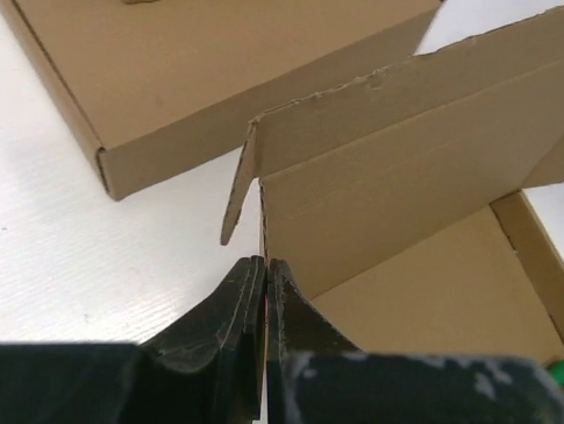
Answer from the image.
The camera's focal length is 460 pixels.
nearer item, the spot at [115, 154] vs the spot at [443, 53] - the spot at [443, 53]
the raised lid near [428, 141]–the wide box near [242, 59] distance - 133 millimeters
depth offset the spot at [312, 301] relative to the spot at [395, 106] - 138 millimeters
